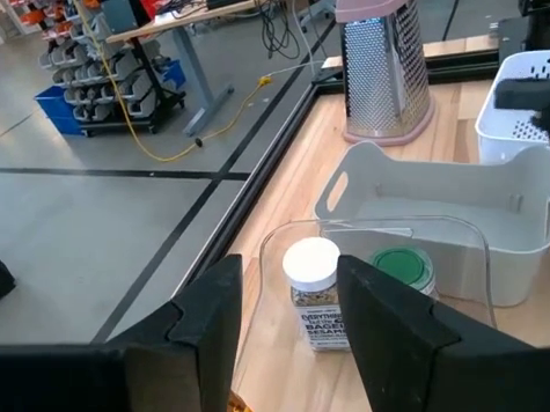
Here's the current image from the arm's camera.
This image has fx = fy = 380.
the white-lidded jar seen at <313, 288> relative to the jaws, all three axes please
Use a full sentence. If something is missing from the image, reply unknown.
From the current fingertip position, the white-lidded jar seen at <313, 288> is reached by moving 3.0 cm right, 9.5 cm down and 14.5 cm forward.

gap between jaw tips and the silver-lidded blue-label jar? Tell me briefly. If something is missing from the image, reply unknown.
unknown

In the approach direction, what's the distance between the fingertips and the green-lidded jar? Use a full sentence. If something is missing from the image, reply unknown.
The gripper's remaining advance to be level with the green-lidded jar is 15.5 cm.

